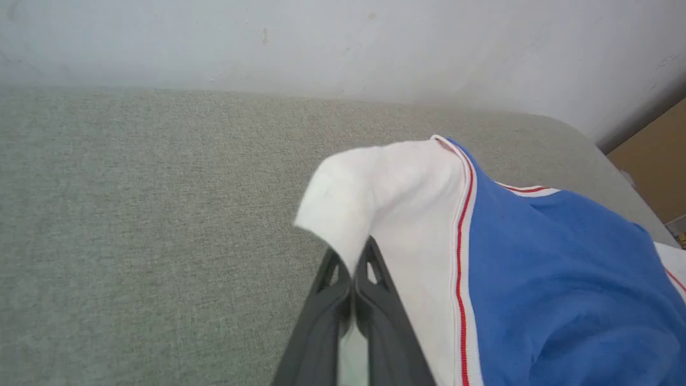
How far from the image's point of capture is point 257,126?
0.884 feet

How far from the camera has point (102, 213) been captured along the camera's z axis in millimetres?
181

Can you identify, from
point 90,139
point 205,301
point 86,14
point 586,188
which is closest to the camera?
point 205,301

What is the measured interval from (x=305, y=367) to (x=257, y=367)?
11.2 cm

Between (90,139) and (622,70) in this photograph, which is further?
(622,70)

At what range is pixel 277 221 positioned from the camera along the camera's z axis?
0.687 feet

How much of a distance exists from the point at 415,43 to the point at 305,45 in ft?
0.51

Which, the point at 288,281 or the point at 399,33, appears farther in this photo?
the point at 399,33

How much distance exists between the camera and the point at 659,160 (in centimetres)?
77.8

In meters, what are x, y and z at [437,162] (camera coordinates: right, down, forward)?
(0.053, -0.017, 0.174)

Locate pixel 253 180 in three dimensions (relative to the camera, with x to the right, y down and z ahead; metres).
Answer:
(-0.063, -0.008, 0.227)

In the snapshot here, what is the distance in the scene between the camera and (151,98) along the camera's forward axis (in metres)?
0.26

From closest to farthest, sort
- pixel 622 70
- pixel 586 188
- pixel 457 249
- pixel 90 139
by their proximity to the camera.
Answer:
pixel 457 249
pixel 90 139
pixel 586 188
pixel 622 70

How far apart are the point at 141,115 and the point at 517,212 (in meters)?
0.31

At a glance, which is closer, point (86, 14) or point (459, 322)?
point (459, 322)

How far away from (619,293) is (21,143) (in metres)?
0.47

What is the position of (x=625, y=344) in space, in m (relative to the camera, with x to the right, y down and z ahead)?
(0.225, 0.120, 0.215)

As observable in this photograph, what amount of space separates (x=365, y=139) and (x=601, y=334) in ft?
0.84

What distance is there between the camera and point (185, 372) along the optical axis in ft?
0.47

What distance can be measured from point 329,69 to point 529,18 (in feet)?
1.03

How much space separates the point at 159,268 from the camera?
169 mm

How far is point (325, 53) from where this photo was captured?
42.5 centimetres

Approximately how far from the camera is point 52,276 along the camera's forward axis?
152 millimetres
